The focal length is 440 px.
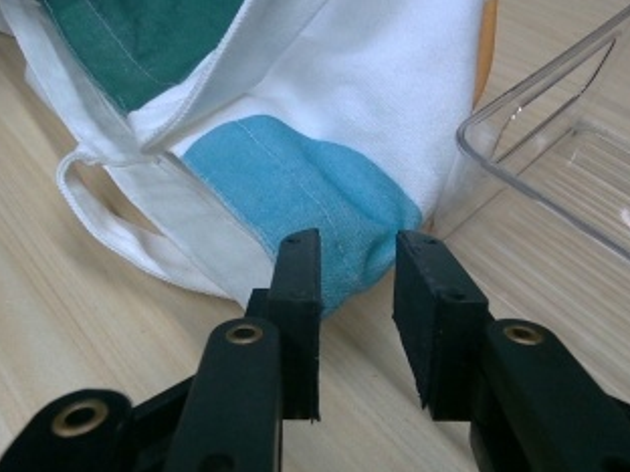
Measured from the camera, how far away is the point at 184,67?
23.2cm

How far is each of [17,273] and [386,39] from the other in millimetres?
181

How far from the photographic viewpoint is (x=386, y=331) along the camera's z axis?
0.571ft

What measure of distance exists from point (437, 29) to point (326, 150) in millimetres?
59

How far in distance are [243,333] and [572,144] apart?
234 millimetres

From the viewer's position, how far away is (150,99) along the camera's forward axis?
226 millimetres

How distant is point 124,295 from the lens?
0.18 metres

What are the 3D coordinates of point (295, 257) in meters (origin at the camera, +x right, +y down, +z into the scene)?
(-0.004, 0.004, 0.093)

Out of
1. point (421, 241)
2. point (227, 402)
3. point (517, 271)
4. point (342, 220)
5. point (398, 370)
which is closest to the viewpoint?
point (227, 402)

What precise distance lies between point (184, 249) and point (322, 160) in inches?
2.37

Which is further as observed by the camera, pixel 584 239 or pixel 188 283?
pixel 584 239

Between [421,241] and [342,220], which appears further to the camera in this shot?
[342,220]

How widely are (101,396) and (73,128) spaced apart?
195mm

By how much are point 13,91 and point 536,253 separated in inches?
11.89

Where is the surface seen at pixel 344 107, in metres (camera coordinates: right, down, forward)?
(0.011, -0.048, 0.165)

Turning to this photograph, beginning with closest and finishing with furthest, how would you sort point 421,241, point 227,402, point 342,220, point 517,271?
point 227,402 < point 421,241 < point 342,220 < point 517,271

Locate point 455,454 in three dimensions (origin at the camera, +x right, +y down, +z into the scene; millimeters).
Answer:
(48, 75, 148)

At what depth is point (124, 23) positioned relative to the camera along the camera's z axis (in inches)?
9.47

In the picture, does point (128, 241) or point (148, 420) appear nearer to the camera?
point (148, 420)

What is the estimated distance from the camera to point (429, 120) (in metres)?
0.15

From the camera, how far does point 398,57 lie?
16.1cm

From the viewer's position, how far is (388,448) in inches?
5.87

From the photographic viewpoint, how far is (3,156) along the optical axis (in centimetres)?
23.1
